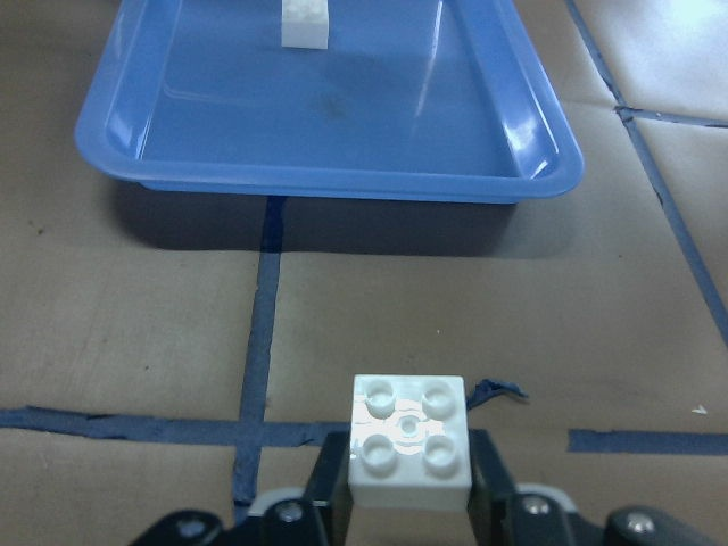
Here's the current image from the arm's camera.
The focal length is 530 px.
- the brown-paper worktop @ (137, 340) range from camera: 23 cm
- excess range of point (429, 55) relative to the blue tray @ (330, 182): 14 cm
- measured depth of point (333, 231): 28 cm
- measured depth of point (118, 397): 21 cm
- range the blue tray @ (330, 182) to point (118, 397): 13 cm
